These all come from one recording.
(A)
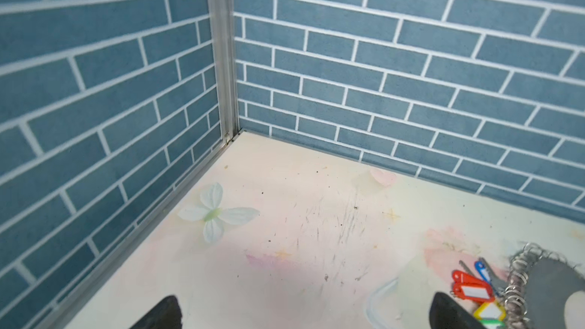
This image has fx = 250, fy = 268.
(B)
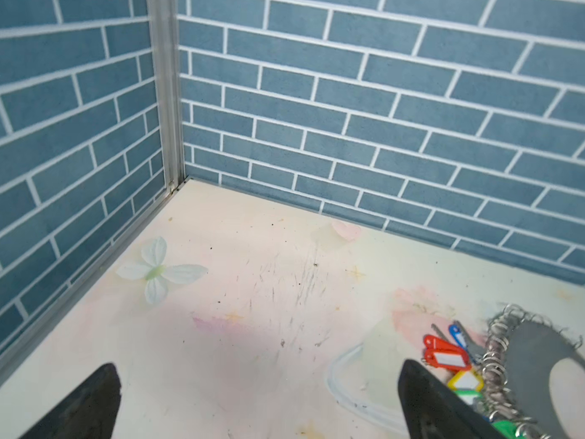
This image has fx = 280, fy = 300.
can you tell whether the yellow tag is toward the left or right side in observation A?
Right
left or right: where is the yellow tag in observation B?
Right
